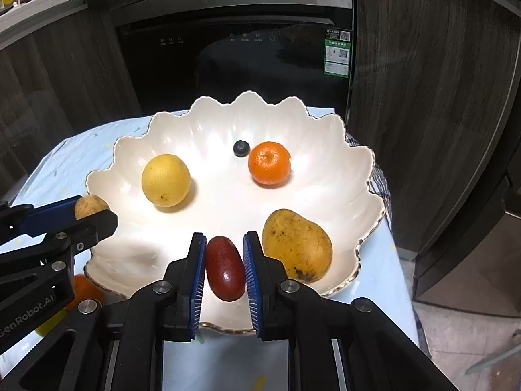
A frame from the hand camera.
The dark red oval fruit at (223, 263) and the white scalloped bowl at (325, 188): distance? That's roughly 6.9 in.
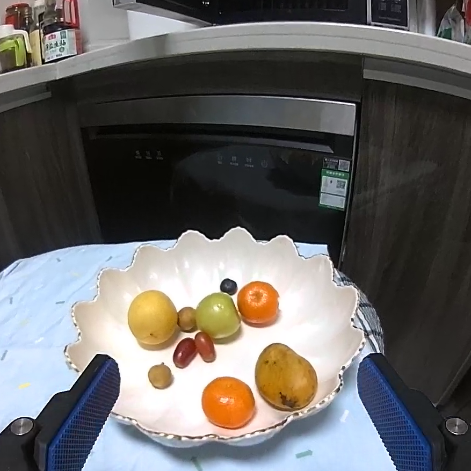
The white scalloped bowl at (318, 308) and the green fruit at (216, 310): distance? That's roughly 4.3 in.
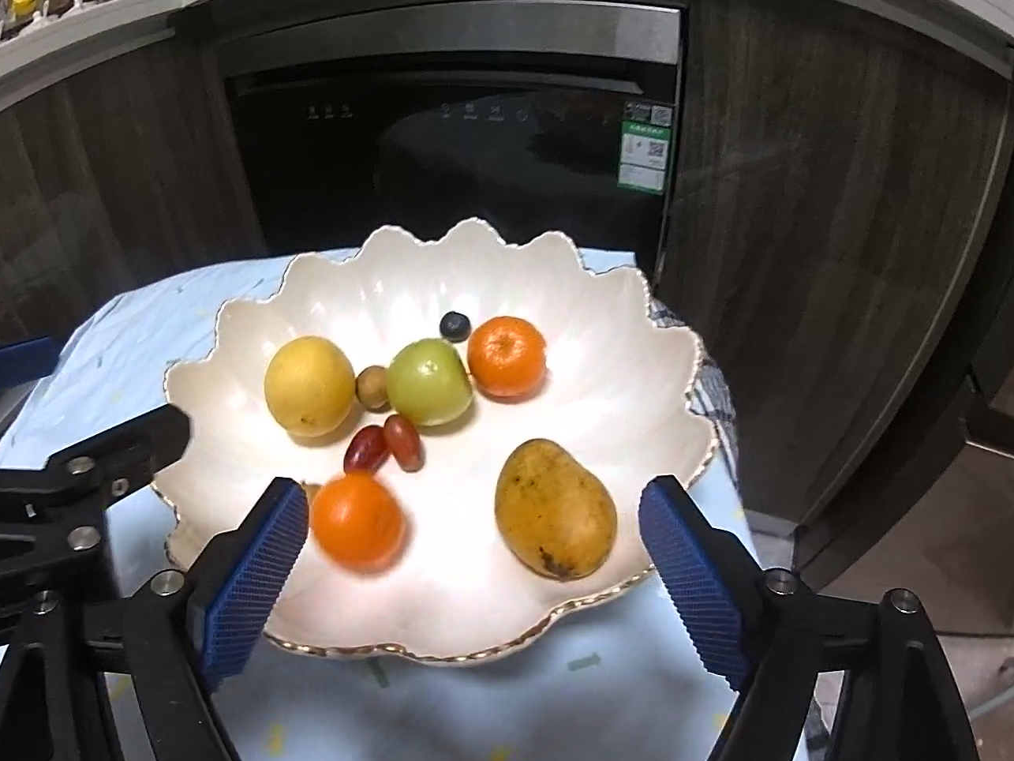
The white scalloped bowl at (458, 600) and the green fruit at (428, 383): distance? That's roughly 4.4 in.
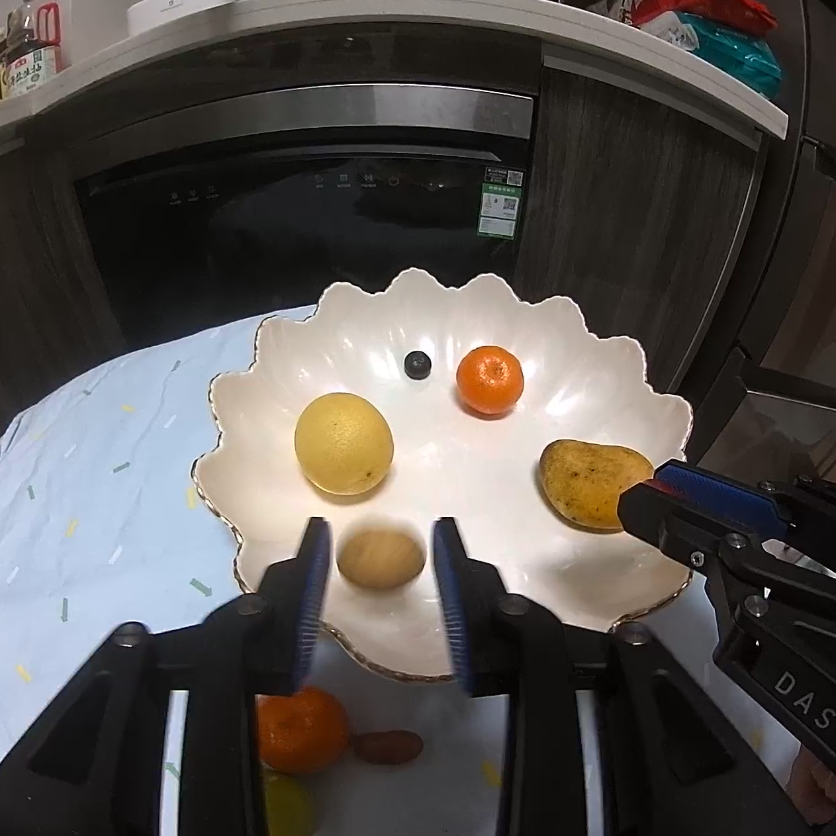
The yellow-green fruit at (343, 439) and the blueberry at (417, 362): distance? That's roughly 4.7 in.
